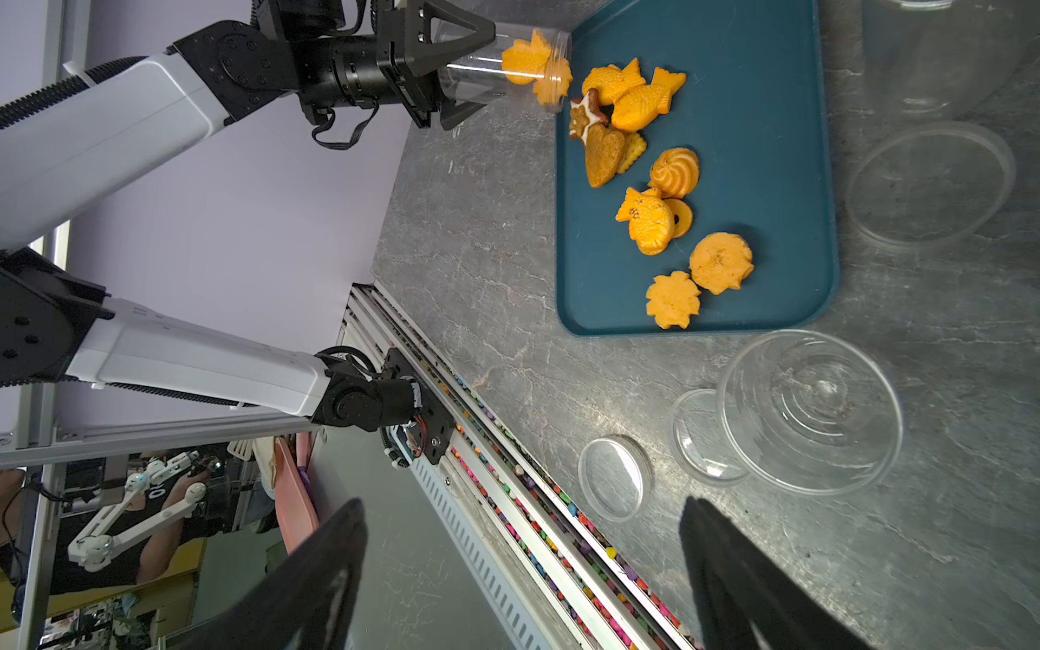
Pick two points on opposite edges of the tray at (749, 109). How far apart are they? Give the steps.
Actual span ≈ 23.3 cm
Edges: (557, 168), (830, 166)
Span in pixels = √((830 - 557)² + (168 - 166)²) = 273 px
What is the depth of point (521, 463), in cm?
42.6
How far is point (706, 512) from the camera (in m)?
0.083
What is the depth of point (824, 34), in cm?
25.0
